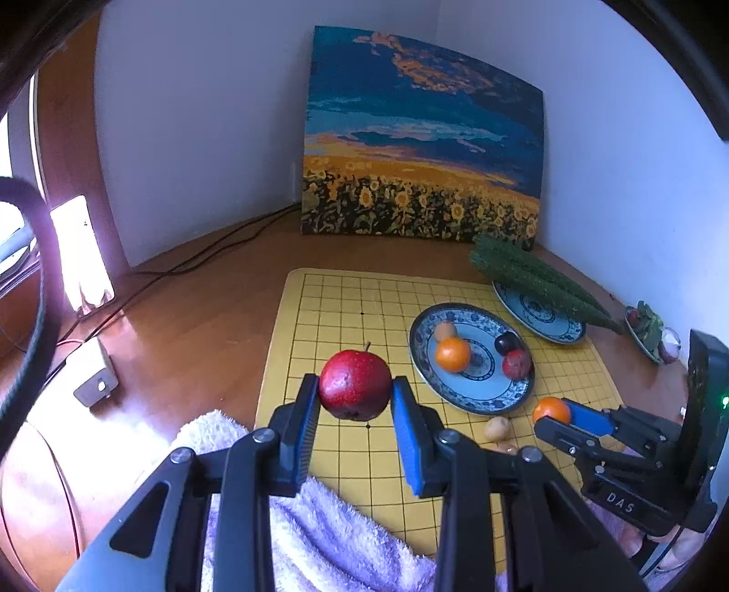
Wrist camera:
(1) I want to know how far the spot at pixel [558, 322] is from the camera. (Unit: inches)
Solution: 13.3 inches
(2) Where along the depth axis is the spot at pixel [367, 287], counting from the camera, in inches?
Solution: 13.7 inches
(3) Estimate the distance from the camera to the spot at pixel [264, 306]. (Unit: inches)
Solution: 12.2 inches
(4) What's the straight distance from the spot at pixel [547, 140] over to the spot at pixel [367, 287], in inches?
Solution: 22.1 inches
